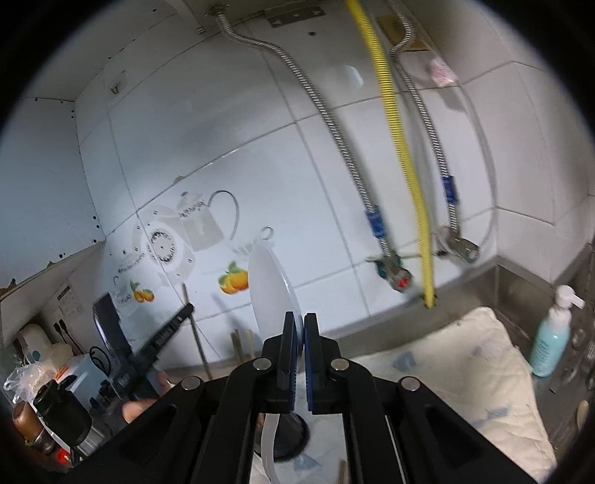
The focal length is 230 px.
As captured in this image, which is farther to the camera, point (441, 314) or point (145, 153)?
point (441, 314)

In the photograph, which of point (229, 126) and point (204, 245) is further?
point (204, 245)

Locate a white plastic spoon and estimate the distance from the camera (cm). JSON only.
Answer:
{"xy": [269, 286], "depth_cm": 16.1}

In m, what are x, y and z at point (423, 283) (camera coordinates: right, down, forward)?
(0.235, 0.049, 0.384)

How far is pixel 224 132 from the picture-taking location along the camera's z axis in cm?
31.3

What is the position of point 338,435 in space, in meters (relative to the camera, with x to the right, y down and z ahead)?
(0.069, 0.304, 0.298)

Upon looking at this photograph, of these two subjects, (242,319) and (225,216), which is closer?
(225,216)

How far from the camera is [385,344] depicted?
39.6 cm

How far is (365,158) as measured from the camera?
1.052 ft

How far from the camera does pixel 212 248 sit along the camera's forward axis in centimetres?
37.3

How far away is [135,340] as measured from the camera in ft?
1.499

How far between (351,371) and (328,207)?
0.987 feet

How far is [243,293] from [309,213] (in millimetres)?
184

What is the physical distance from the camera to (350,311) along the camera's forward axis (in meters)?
0.406

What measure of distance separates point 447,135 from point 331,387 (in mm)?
423

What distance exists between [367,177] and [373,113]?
10.8cm

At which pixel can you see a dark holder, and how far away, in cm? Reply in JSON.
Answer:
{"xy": [292, 432], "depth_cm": 29.0}

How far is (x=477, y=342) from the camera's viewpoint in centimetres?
31.1

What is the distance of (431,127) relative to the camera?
10.21 inches

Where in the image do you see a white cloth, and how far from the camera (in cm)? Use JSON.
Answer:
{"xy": [464, 372], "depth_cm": 28.3}

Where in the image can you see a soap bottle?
(550, 342)
